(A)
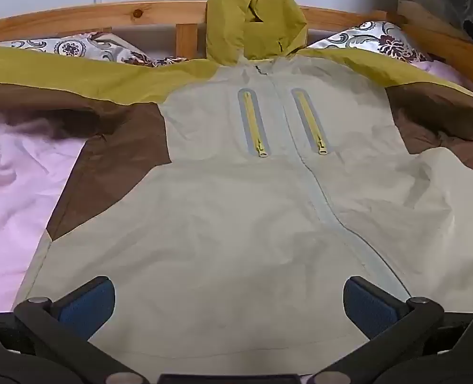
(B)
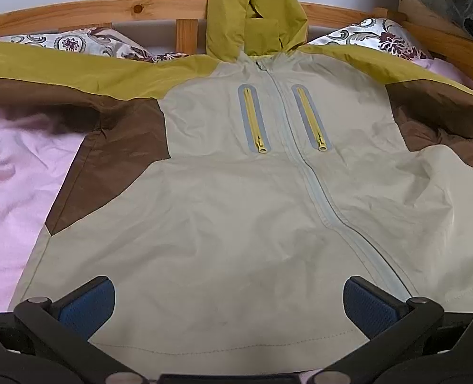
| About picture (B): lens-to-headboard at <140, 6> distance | 0.658 m |
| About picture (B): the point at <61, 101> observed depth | 0.405 m |
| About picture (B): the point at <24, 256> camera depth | 0.265 m |
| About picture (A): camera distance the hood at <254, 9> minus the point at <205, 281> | 0.411 m |
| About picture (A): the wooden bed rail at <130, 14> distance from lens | 0.661 m |
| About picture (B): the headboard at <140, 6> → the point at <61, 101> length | 0.373 m |
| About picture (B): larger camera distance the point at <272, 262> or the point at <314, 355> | The point at <272, 262> |
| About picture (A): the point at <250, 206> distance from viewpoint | 0.366 m |
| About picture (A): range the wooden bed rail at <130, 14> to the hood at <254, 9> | 0.260 m |
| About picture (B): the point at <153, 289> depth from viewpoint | 0.244 m |
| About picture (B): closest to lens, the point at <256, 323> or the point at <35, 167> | The point at <256, 323> |
